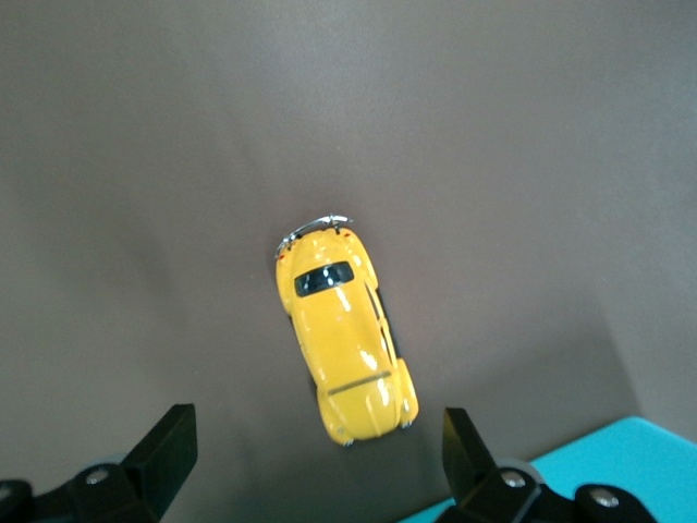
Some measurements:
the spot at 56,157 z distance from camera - 201 mm.
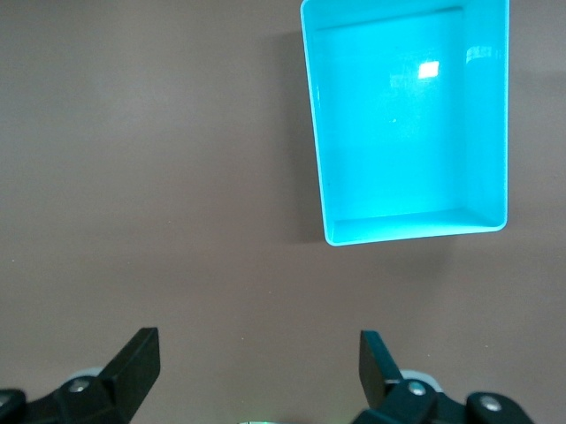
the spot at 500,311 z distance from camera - 580 mm.
